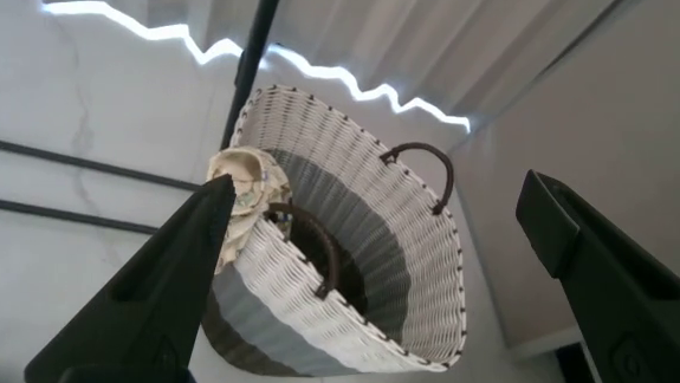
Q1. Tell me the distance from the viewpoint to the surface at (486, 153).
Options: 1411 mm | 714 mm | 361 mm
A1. 1411 mm

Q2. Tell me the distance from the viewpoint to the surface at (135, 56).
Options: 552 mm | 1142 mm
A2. 1142 mm

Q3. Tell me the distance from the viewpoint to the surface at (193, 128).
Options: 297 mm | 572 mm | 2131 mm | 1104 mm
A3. 1104 mm

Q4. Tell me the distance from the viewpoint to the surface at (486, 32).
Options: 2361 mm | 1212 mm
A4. 1212 mm

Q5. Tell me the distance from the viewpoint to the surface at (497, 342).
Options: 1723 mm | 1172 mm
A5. 1172 mm

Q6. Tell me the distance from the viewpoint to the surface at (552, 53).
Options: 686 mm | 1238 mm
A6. 1238 mm

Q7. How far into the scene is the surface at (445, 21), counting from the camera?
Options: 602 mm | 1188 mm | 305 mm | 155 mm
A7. 1188 mm

